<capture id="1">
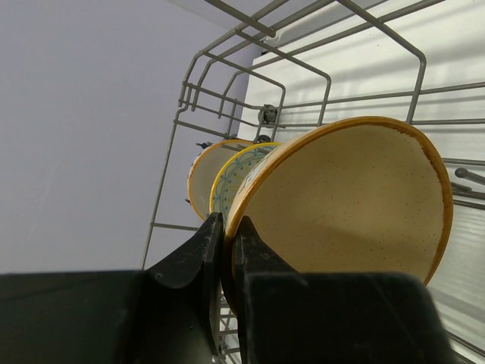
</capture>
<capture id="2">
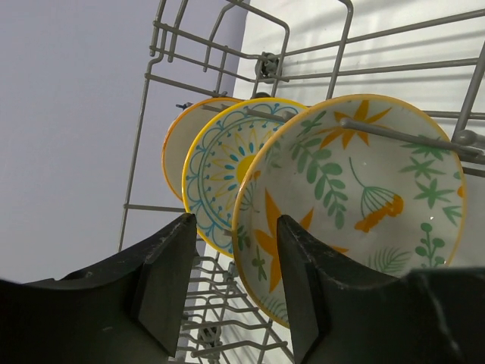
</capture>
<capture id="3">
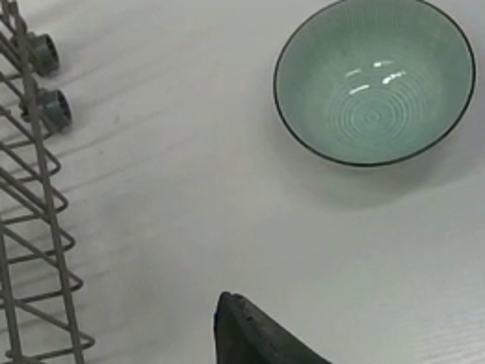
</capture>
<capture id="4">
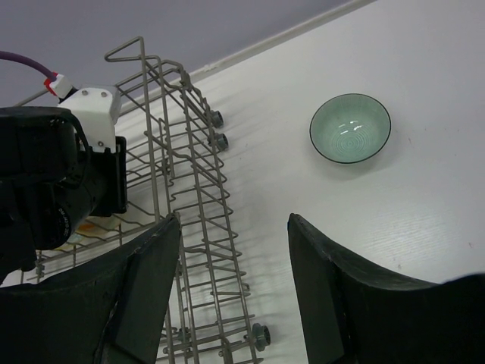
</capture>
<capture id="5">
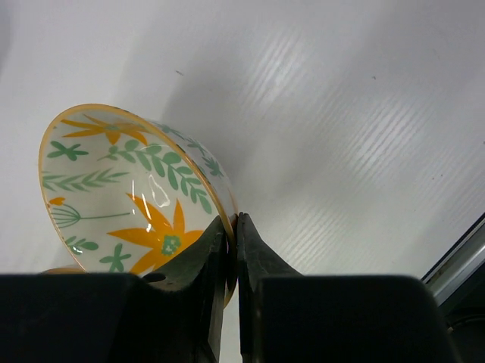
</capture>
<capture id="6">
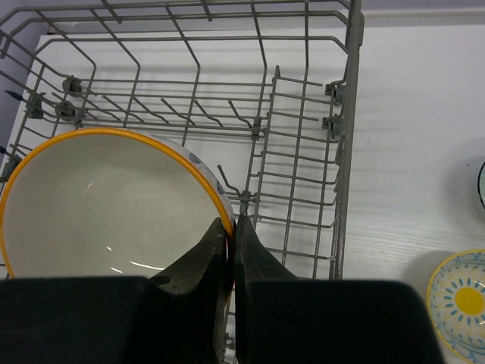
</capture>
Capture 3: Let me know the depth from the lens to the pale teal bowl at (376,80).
49.8 centimetres

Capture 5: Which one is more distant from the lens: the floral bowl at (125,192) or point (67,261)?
Point (67,261)

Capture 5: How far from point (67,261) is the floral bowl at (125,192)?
14.5 centimetres

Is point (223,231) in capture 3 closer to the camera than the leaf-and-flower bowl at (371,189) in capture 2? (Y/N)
N

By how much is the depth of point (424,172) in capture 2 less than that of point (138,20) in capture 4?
37.7 centimetres

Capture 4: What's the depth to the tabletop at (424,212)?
41.0 centimetres

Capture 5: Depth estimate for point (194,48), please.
22.1 centimetres

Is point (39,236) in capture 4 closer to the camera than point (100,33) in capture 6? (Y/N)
Y

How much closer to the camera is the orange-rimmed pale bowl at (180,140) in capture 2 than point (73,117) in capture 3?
27.5 centimetres

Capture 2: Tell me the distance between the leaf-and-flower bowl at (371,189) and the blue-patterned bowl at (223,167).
10.5 centimetres

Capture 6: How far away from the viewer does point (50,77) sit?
55.4 centimetres

